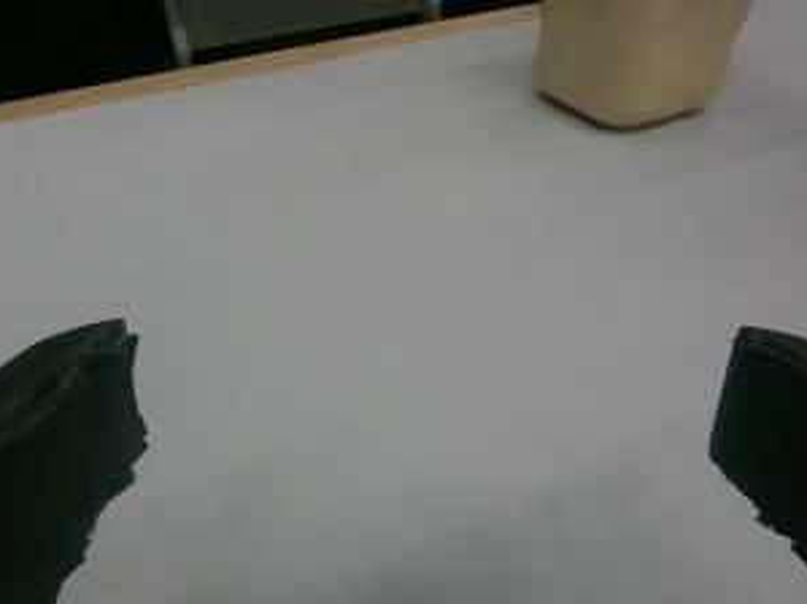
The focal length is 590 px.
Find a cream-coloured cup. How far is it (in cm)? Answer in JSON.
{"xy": [632, 55], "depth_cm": 28.1}
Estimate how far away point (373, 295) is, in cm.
22.2
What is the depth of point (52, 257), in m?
0.247
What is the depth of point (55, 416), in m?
0.068
